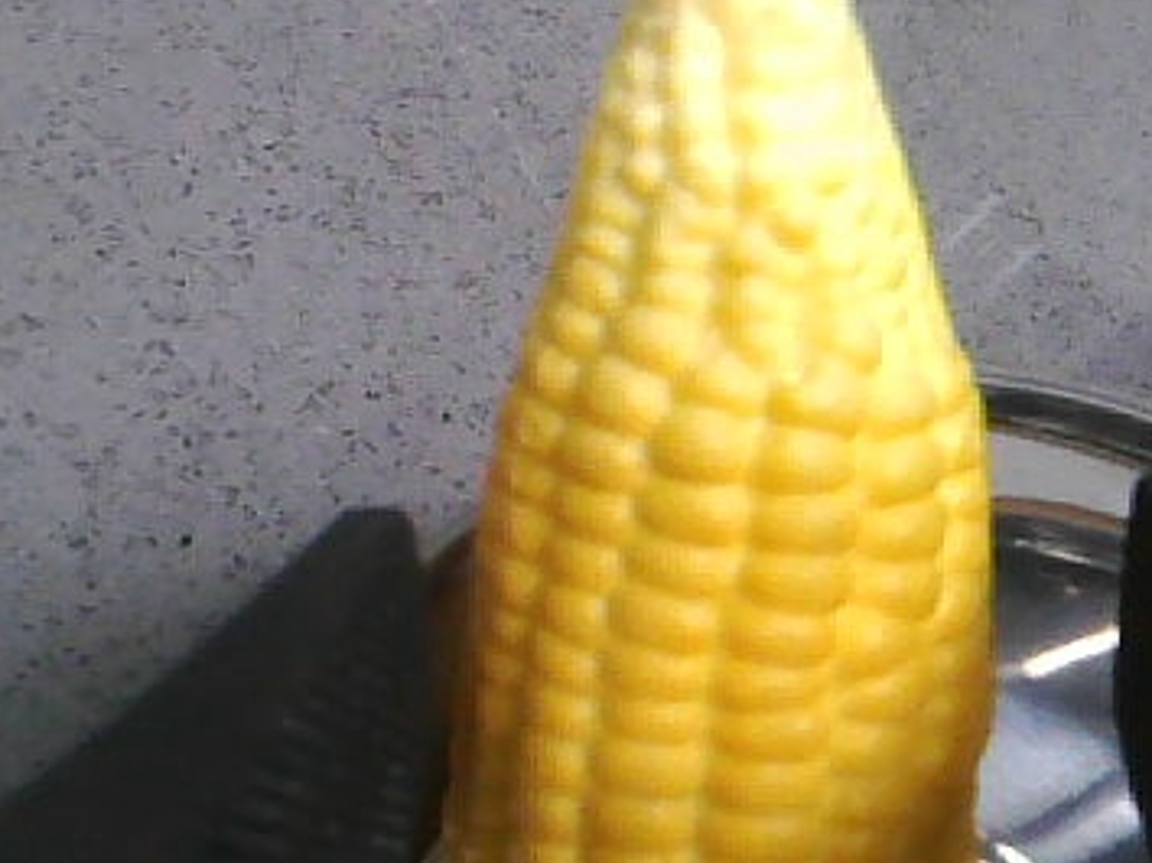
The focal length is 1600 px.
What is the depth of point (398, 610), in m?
0.105
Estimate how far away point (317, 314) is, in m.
0.339
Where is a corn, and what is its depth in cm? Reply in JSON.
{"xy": [727, 682], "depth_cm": 9.9}
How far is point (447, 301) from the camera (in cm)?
35.8
